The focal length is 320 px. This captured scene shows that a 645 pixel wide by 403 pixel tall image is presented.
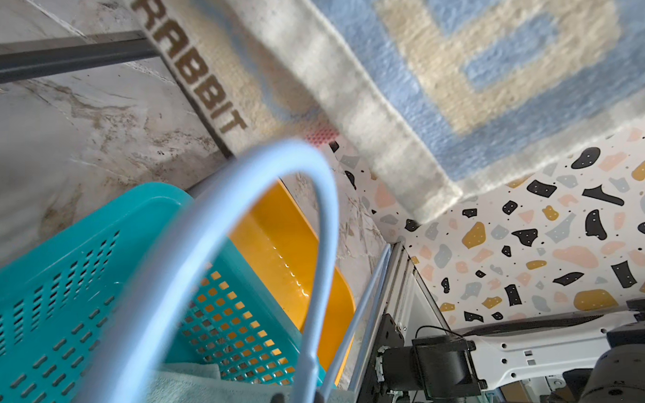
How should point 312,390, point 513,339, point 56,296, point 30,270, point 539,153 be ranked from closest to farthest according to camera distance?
point 312,390 < point 539,153 < point 30,270 < point 56,296 < point 513,339

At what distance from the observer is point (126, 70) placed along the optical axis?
0.35 meters

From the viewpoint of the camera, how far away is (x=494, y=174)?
0.348 ft

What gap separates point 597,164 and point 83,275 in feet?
2.59

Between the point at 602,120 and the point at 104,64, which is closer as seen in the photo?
the point at 602,120

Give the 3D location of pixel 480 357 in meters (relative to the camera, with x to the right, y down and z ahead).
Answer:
(0.213, 0.201, 0.439)

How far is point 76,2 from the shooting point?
0.33 metres

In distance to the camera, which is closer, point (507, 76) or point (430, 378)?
point (507, 76)

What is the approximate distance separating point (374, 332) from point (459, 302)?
354mm

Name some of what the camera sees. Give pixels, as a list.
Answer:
- pale blue wire hanger (329,229)

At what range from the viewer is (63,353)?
213 mm

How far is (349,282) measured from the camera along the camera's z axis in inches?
21.99

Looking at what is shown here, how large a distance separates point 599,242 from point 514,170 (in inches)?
29.42

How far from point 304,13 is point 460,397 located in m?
0.50

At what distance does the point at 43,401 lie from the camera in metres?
0.19

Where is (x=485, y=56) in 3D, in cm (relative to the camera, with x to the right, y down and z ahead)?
(4.1, -3.4, 9.0)

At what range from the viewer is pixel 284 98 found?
0.369ft

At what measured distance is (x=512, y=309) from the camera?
0.77 m
